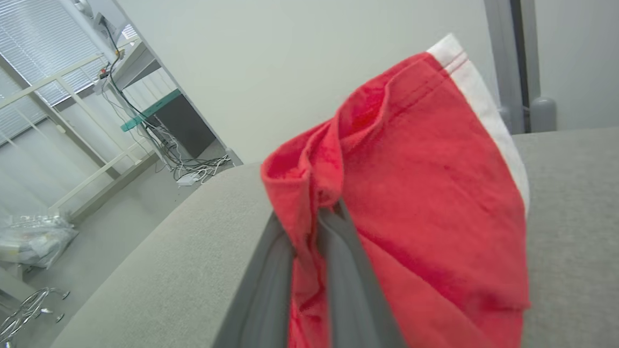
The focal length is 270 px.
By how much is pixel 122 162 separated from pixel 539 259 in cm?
326.2

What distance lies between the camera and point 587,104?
0.430 metres

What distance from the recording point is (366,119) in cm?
13.2

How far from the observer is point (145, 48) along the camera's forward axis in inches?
40.61

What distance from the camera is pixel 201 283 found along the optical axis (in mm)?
313

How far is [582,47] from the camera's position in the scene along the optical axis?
38.4 cm

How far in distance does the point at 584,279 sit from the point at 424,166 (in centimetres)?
12.3

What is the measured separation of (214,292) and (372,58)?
20.57 inches

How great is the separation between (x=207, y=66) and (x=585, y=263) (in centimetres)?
95.4

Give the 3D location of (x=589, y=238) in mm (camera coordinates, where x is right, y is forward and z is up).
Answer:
(183, 163, -42)

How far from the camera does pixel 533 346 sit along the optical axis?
5.38 inches

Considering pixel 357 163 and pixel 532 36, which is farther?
pixel 532 36

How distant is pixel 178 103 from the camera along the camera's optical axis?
1.944 metres

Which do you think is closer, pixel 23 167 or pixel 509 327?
pixel 509 327

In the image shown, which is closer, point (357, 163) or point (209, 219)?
point (357, 163)

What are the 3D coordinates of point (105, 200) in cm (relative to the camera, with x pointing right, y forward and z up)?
(-193.7, 249.3, -25.2)

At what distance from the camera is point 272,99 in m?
0.803
